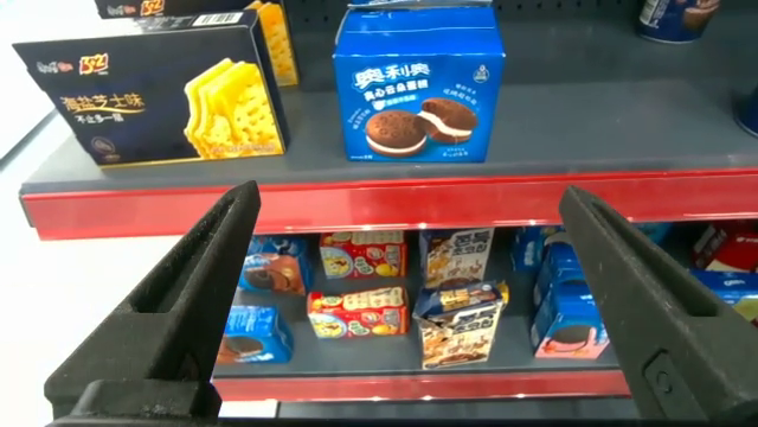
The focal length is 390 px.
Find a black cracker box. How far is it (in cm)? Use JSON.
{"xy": [178, 96], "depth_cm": 28.1}
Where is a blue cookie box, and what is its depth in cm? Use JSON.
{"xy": [417, 81], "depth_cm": 25.7}
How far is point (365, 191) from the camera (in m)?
0.298
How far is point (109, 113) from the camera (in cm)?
28.7
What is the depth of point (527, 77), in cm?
38.9
